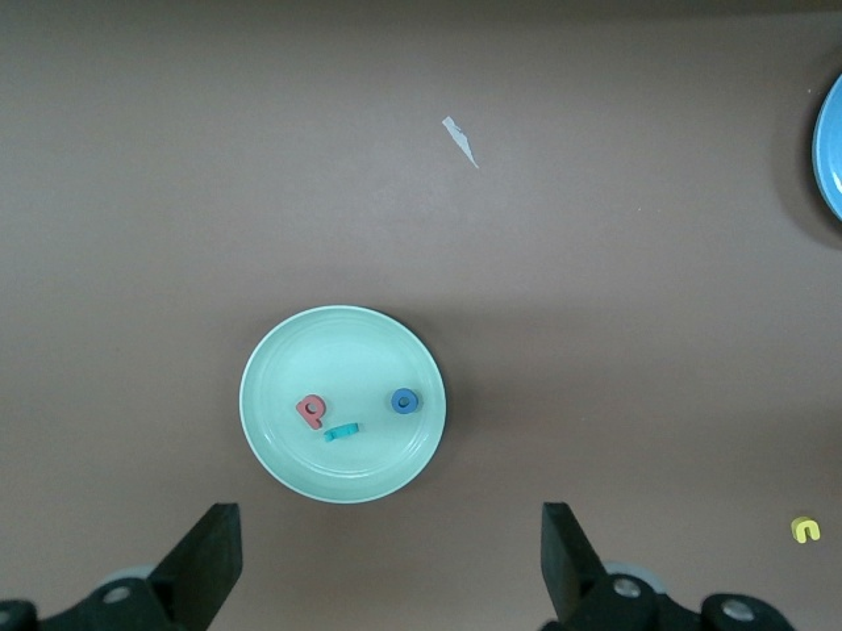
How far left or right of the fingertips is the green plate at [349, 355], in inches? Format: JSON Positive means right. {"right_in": -2.5}
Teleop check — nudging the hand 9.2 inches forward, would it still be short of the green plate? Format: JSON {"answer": true}
